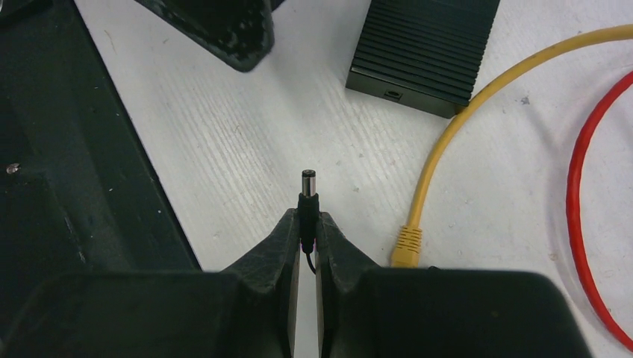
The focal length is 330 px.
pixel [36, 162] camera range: 0.205 metres
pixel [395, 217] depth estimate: 0.194 metres
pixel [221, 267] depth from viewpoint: 0.199 metres
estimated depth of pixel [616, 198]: 0.188 metres
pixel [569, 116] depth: 0.190 metres
